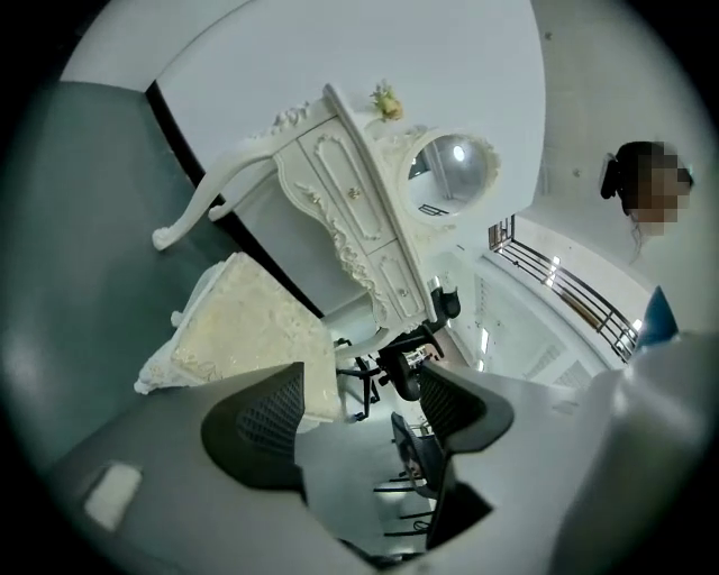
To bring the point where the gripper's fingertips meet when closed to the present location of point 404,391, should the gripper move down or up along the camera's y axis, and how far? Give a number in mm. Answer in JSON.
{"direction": "down", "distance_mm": 641}

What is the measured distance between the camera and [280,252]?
89.9 centimetres

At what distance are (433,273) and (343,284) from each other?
13.428 ft

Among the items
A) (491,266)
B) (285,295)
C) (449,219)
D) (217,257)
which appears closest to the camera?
(285,295)

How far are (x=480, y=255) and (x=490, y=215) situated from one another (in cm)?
263.8

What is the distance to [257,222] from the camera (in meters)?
0.79

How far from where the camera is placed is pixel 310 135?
33.1cm

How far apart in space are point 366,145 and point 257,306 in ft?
1.42

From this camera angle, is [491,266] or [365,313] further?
[491,266]

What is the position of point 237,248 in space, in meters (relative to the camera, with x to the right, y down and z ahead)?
(-0.684, -0.190, 0.808)

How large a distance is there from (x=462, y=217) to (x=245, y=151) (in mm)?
1107

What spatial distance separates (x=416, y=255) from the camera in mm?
573

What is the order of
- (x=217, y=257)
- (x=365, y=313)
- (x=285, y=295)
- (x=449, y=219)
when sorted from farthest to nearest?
(x=365, y=313) → (x=449, y=219) → (x=217, y=257) → (x=285, y=295)

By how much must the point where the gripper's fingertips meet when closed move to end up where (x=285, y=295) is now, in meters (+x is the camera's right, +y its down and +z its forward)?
(-0.175, -0.025, 0.247)

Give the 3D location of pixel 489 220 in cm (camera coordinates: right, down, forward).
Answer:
(88.5, -43.4, 97.6)

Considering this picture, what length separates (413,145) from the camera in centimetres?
67.1

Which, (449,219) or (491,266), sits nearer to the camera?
(449,219)

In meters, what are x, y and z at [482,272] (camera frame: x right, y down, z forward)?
(2.408, -0.215, 2.964)

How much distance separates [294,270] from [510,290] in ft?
10.57

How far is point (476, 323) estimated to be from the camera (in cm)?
411.6

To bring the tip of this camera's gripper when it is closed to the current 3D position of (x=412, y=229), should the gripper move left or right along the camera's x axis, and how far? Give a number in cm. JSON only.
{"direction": "right", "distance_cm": 28.5}

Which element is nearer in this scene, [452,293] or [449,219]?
[449,219]

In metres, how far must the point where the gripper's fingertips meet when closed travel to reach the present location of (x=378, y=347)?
0.77

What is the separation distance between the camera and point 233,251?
0.77 metres

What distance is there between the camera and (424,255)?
3.394 ft

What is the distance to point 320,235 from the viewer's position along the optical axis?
0.89 m

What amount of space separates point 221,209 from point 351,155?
0.71m
